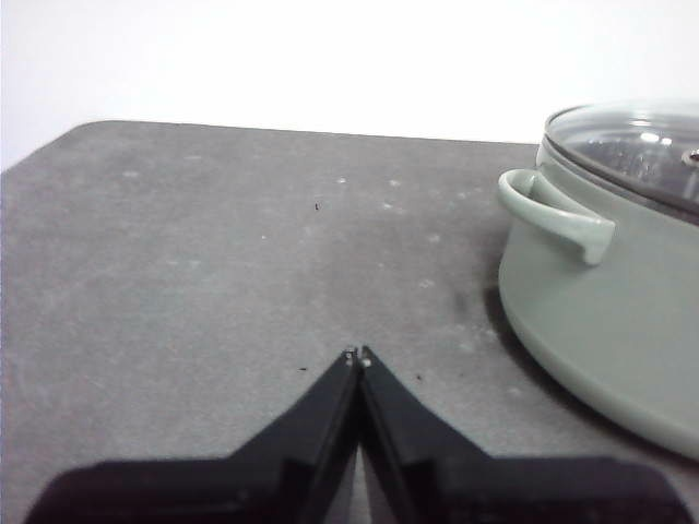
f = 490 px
Tell me how far into the scene the point at (631, 454) sits, measured from the camera. Measure in centimeters. Just the number.
Answer:
27.2
The point at (80, 252) and the point at (543, 396): distance? Measure in centimeters. Just the number.
Answer:
36.7
Please tell me the depth of the point at (80, 252) as seen from the camera. Measure in centimeters. Just the number.
Answer:
40.8
What's the depth of the point at (489, 350) in this frame? Measure in centimeters. Just the number.
Answer:
33.9
